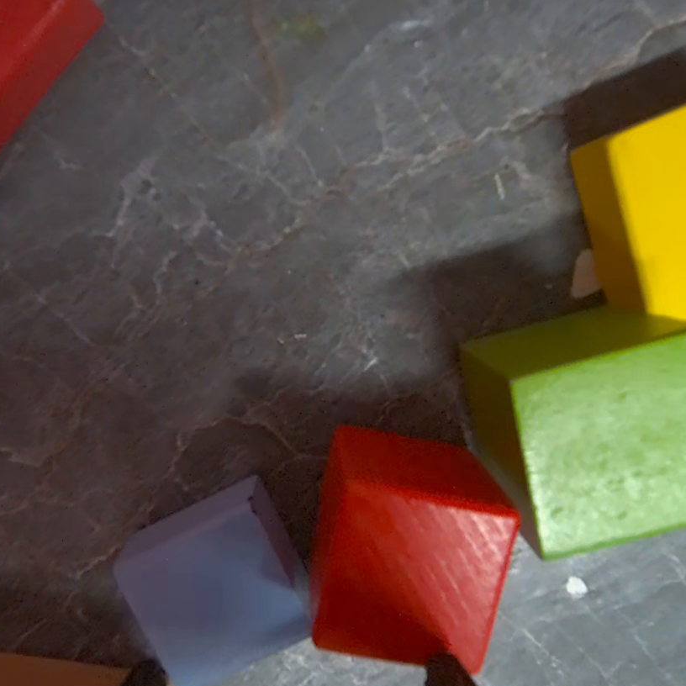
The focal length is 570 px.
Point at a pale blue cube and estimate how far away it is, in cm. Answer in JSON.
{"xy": [213, 586], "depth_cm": 10.8}
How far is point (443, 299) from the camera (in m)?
0.113
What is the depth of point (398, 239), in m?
0.110
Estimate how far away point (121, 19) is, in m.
0.103
